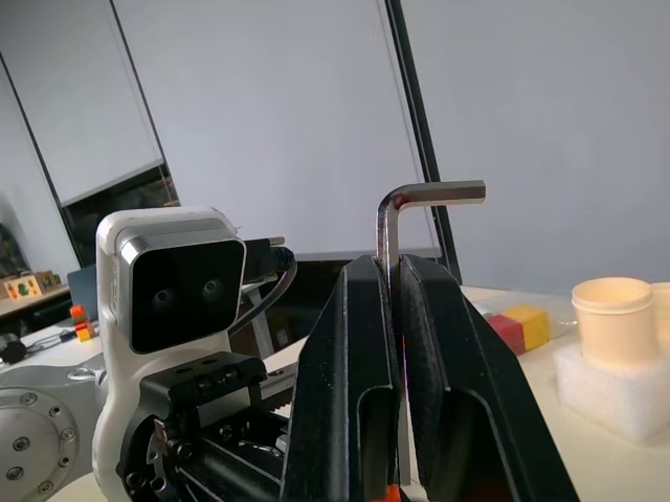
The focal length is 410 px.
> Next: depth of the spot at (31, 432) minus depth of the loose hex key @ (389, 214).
~7.6 cm
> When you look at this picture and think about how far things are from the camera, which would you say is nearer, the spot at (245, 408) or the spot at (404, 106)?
The spot at (245, 408)
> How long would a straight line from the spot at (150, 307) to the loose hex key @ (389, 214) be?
~8.7 cm
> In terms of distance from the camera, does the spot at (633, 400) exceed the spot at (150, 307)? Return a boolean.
True
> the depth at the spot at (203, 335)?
~15.3 cm
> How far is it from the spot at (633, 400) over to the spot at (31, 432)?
~38.4 cm
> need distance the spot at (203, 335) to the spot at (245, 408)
~3.1 cm
